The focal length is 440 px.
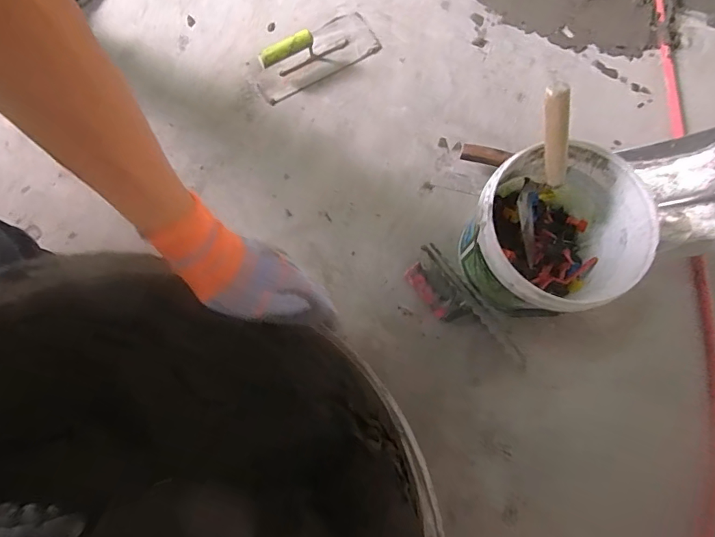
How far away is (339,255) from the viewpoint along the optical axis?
86.5 cm

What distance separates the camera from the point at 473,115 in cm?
92.3

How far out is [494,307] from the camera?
821 mm

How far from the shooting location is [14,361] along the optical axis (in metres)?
0.690

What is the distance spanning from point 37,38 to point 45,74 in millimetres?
17

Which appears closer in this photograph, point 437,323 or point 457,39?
point 437,323

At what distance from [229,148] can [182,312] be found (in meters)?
0.383

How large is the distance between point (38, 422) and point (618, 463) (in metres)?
0.939

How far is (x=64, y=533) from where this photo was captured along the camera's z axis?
390 millimetres

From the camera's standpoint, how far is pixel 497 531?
2.429ft

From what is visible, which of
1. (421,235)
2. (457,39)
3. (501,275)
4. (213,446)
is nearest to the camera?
(501,275)

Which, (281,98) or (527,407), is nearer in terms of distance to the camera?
(527,407)

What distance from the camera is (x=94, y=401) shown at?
2.389ft

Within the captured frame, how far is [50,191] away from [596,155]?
3.228 feet

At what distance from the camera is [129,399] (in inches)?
29.85

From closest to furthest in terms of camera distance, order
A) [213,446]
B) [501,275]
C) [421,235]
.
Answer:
[501,275], [213,446], [421,235]

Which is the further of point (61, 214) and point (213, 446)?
point (61, 214)

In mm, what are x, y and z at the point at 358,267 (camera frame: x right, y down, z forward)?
(1, -2, 858)

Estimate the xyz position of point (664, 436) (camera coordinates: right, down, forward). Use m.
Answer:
(0.531, 0.291, 0.763)

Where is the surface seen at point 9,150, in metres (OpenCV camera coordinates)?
(-0.664, -0.225, 0.841)

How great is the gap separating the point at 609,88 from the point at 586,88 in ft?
0.157

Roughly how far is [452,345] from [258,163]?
522 mm

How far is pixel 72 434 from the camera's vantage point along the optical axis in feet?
2.255
